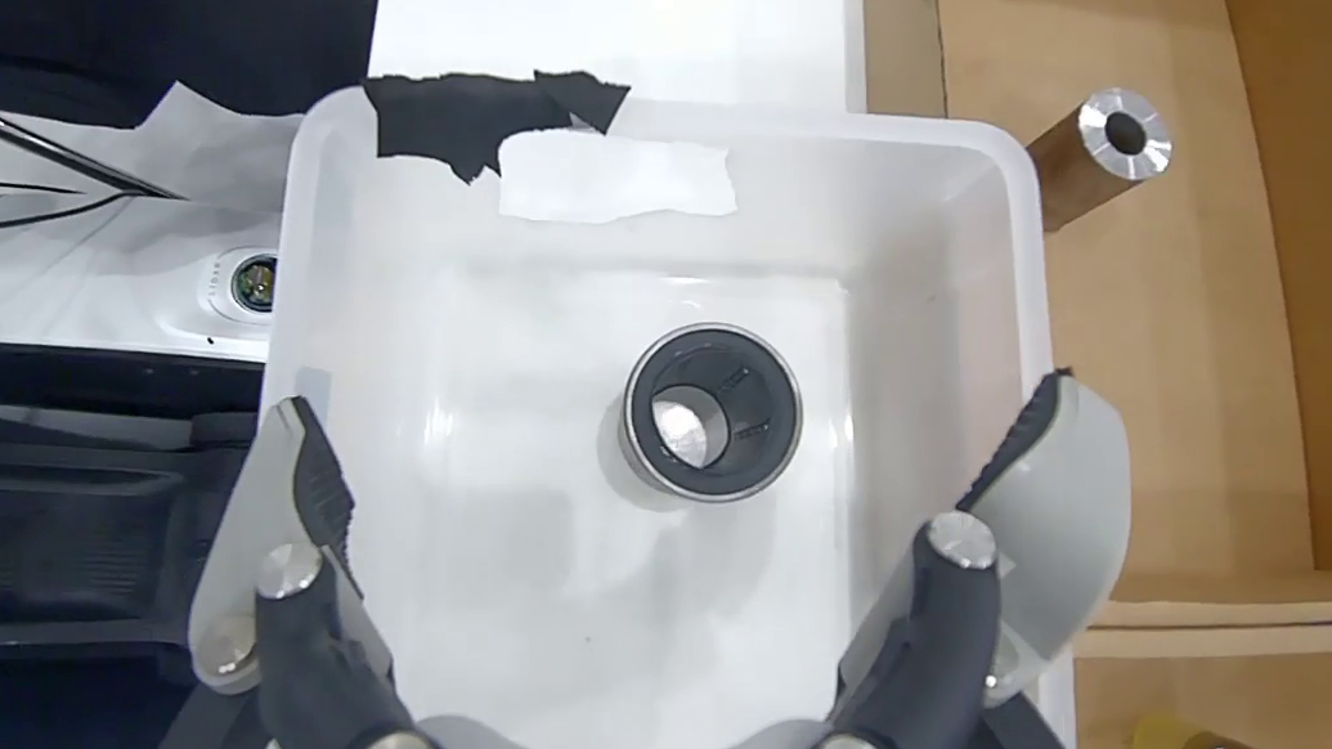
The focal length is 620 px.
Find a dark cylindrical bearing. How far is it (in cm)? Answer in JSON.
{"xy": [709, 406], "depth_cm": 24.1}
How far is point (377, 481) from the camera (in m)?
0.230
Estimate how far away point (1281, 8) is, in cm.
26.9
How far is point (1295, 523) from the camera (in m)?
0.247
